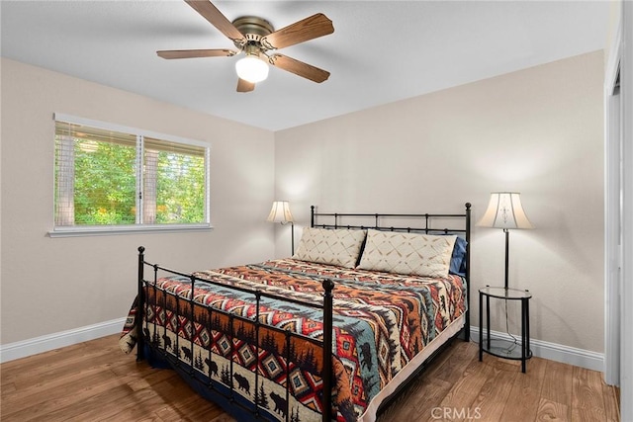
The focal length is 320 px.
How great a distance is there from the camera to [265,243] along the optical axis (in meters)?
4.88

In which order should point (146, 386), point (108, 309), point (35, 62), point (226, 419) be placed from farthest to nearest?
1. point (108, 309)
2. point (35, 62)
3. point (146, 386)
4. point (226, 419)

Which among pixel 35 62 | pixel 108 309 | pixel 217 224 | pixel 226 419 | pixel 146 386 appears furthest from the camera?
pixel 217 224

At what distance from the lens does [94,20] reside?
7.07ft

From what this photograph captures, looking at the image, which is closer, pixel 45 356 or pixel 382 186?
pixel 45 356

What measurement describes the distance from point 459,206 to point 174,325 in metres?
2.78

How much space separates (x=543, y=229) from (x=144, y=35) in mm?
3563

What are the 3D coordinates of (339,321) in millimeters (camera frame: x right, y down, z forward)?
(119, 566, 1619)

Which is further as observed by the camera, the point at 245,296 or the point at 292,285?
the point at 292,285

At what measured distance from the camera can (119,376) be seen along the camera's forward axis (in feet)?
7.88

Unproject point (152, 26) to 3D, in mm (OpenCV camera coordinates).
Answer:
(-1140, -1289, 2209)

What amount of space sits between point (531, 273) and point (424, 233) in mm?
1003

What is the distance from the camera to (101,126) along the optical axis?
10.5 ft

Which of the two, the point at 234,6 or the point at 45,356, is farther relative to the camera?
the point at 45,356

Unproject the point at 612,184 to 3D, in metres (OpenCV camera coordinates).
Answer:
(2.11, -0.19, 2.26)

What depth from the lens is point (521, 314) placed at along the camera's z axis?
8.59ft

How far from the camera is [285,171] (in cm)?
486

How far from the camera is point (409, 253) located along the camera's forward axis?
9.63ft

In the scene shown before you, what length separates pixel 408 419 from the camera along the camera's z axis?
6.23 feet

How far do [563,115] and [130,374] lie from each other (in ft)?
13.4

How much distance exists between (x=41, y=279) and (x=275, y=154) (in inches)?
126

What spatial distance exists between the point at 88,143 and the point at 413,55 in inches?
125

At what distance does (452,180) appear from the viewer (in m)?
3.26
